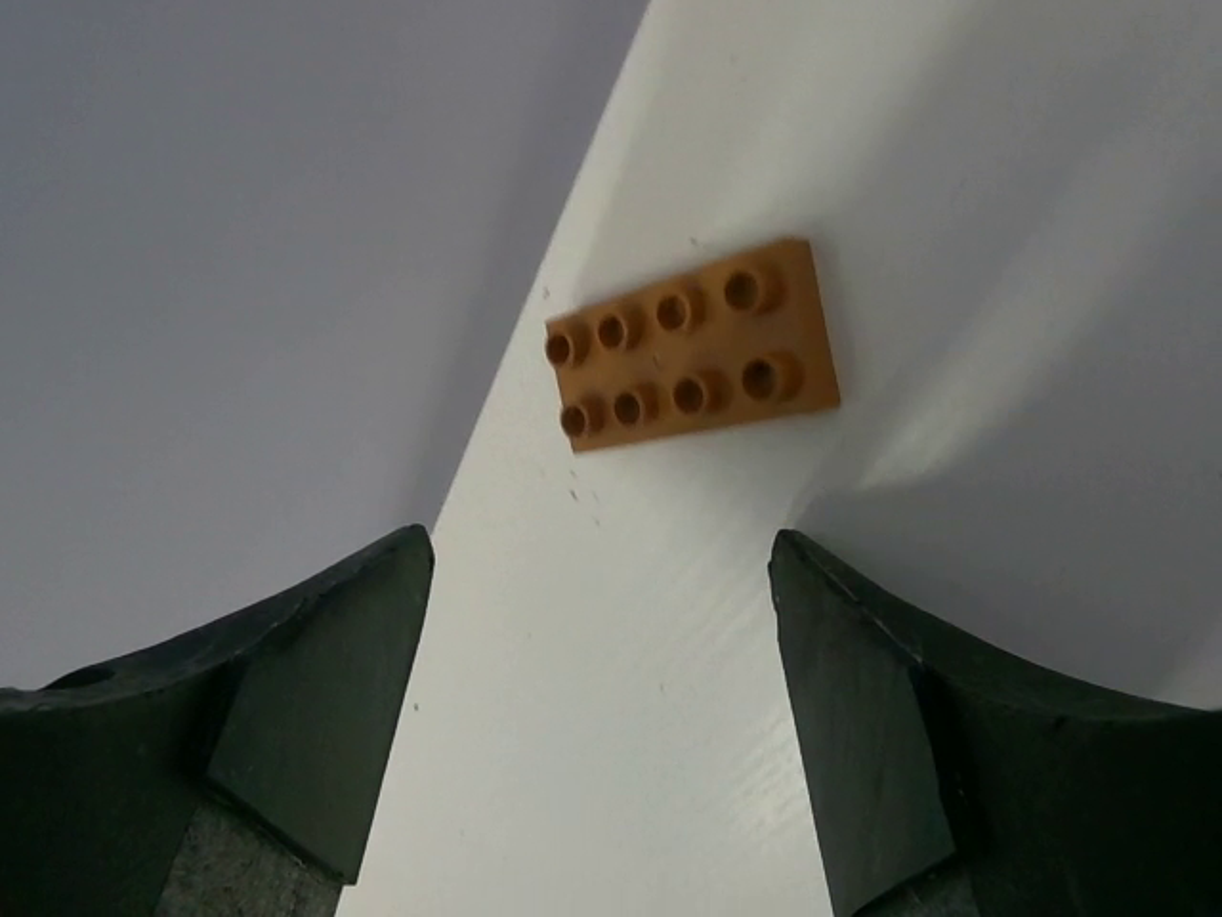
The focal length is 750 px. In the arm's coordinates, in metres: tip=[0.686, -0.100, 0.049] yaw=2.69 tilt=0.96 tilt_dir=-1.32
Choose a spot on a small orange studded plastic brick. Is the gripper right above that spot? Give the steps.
Small orange studded plastic brick: pixel (718, 344)
Where the gripper would land: (665, 525)
Offset right in the image ≈ 0.017 m
Offset up in the image ≈ 0.040 m
Image right, in the arm's axes = (cos(yaw), sin(yaw)) = (cos(2.69), sin(2.69)) = (-0.900, 0.436)
Image up, in the arm's axes = (-sin(yaw), cos(yaw)) = (-0.436, -0.900)
Move = offset right × image right + offset up × image up = 0.017 × (-0.900, 0.436) + 0.040 × (-0.436, -0.900) = (-0.033, -0.029) m
Goal = tip + move = (0.686, -0.100) + (-0.033, -0.029) = (0.653, -0.129) m
Distance to move = √((-0.033)² + (-0.029)²) = 0.044 m
Lined up (within 0.02 m)? 0.044 ≥ 0.02, so no
